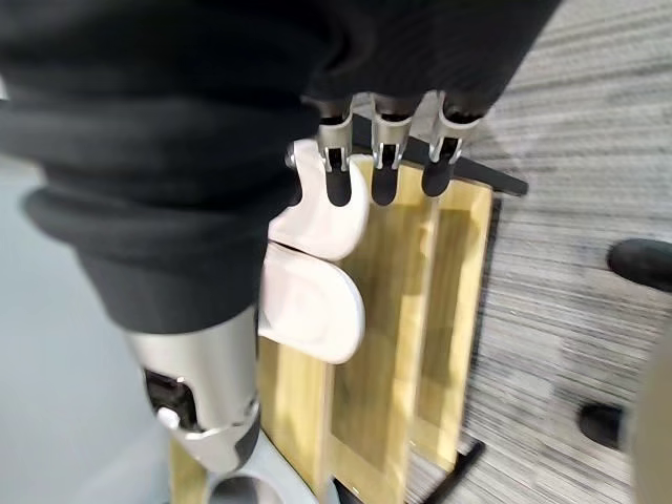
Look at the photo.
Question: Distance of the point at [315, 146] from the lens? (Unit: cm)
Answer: I'd estimate 26.6 cm.

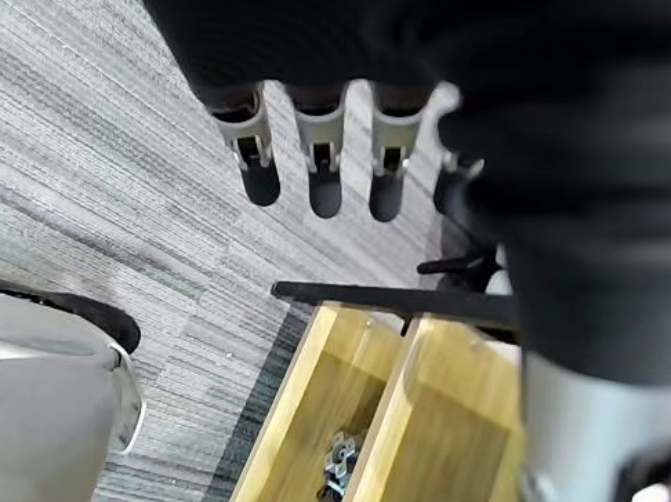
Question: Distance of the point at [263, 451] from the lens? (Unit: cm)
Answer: I'd estimate 50.3 cm.

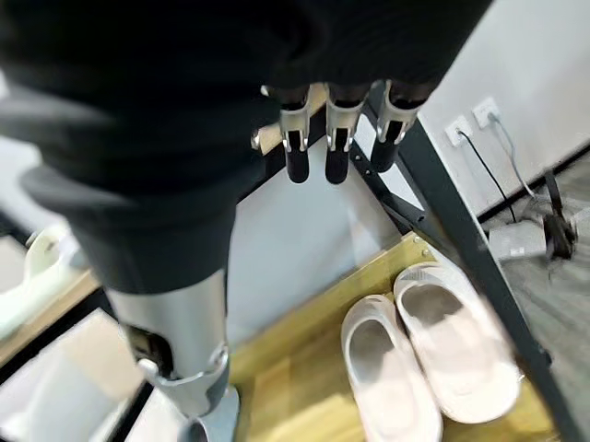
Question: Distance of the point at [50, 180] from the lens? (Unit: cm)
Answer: I'd estimate 6.5 cm.

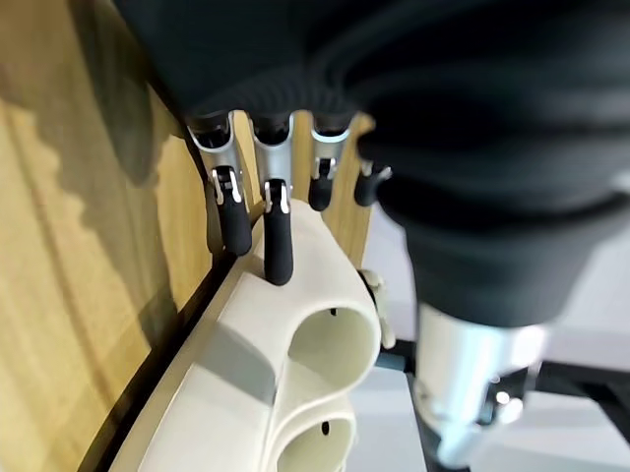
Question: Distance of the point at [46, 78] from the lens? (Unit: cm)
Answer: I'd estimate 6.5 cm.

